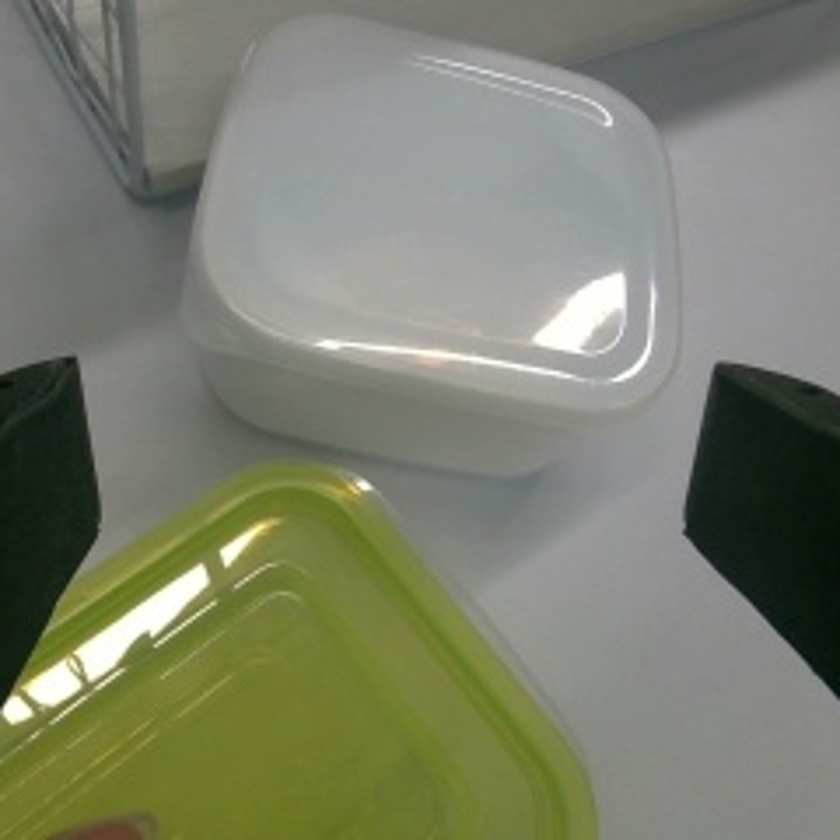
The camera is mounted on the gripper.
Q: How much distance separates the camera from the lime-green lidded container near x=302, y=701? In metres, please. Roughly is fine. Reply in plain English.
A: Estimated at 0.20 meters.
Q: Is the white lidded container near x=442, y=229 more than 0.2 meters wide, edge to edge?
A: no
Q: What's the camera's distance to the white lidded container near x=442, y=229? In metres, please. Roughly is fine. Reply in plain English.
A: 0.19 meters.
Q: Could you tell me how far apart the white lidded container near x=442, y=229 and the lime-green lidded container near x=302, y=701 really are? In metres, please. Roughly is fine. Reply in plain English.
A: Close to 0.13 meters.
